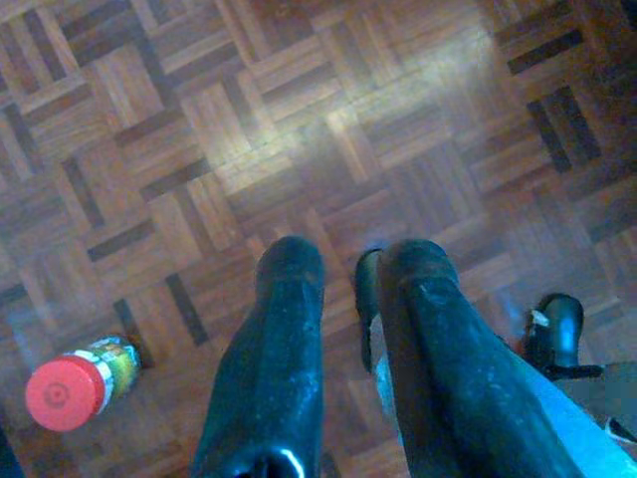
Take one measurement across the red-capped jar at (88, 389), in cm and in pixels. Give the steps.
Actual span ~ 9.8 cm
Edges: (69, 351), (100, 413)
Apparent span = sqrt((100 - 69)**2 + (413 - 351)**2) = 69 px
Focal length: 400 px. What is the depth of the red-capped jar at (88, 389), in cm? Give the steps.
Depth = focal length * actual span / apparent span = 400 * 9.8 / 69 = 56.8 cm
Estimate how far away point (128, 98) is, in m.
0.683
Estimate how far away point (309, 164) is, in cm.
66.4
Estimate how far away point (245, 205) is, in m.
0.672
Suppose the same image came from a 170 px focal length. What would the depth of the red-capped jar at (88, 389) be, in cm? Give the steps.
Depth = focal length * actual span / apparent span = 170 * 9.8 / 69 = 24.1 cm
